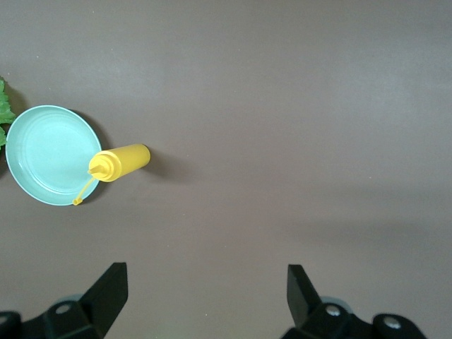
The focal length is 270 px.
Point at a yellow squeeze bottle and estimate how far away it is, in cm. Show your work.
Location: (121, 162)
Endpoints: (97, 153), (113, 181)
Size in pixels = sqrt((113 - 97)^2 + (181 - 153)^2) = 32 px
Actual size ≈ 4.8 cm
Depth = focal length * actual size / size in pixels = 270 * 4.8 / 32 = 40.5 cm
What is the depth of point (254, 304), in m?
0.59
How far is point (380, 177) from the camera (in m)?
0.52
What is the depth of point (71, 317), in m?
0.10
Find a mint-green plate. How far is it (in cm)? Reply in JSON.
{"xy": [49, 155], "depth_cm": 56.1}
